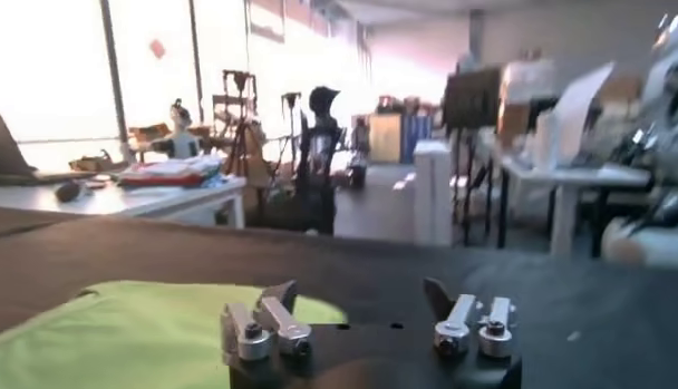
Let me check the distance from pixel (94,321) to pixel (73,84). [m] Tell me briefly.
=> Between pixel (94,321) and pixel (73,84), the distance is 4.03 m.
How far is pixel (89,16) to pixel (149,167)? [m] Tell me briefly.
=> Pixel (149,167) lies at a distance from pixel (89,16) of about 3.36 m.
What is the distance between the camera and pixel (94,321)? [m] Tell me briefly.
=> Measured from the camera, pixel (94,321) is 0.37 m away.
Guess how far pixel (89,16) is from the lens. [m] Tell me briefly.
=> The distance from the camera to pixel (89,16) is 3.53 m.
